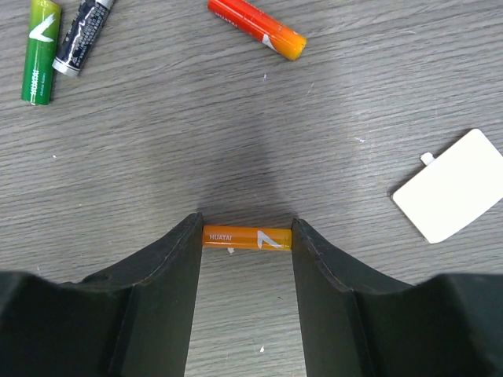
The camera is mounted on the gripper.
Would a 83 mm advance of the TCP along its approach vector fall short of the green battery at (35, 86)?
No
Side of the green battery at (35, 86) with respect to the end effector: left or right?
Left
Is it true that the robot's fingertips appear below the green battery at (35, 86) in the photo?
Yes
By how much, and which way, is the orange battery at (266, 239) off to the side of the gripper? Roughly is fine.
Right: 9 mm
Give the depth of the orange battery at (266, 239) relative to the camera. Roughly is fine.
144 mm
